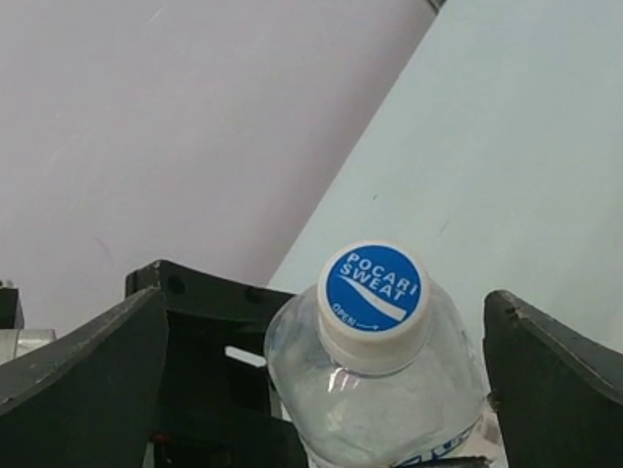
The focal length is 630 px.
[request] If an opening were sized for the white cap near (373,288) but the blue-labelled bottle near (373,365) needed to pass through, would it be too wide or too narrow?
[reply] Too narrow.
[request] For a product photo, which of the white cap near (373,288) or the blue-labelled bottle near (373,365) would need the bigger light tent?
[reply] The blue-labelled bottle.
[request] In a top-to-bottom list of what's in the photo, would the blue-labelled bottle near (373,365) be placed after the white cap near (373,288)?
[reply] Yes.
